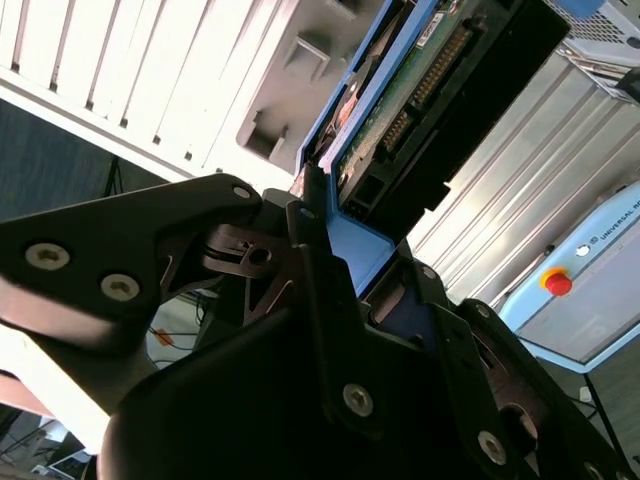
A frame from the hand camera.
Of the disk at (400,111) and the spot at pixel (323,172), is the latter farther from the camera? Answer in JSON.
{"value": true}
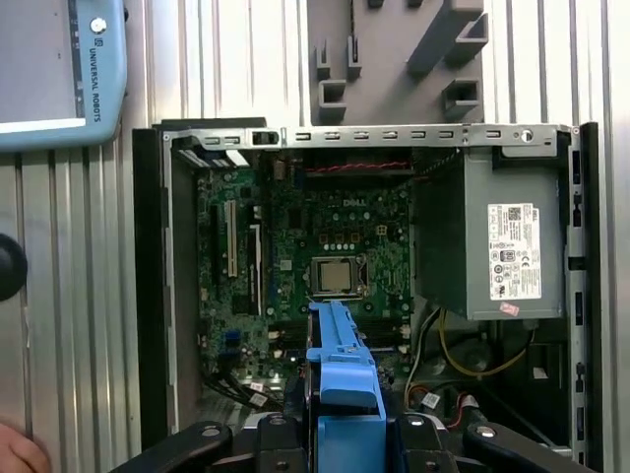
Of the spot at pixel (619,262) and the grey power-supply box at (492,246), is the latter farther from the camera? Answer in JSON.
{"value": false}
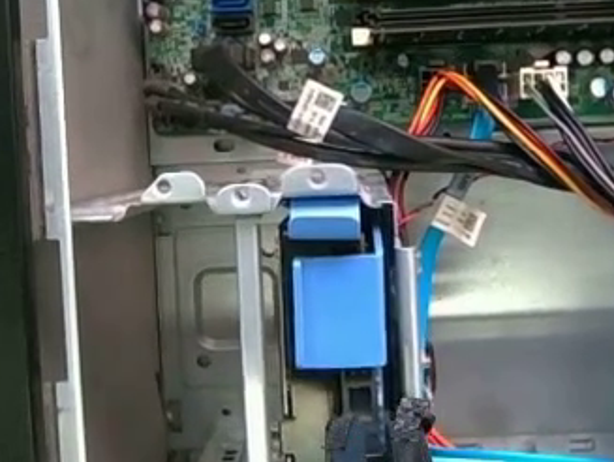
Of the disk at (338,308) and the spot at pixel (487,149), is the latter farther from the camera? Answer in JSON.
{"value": true}
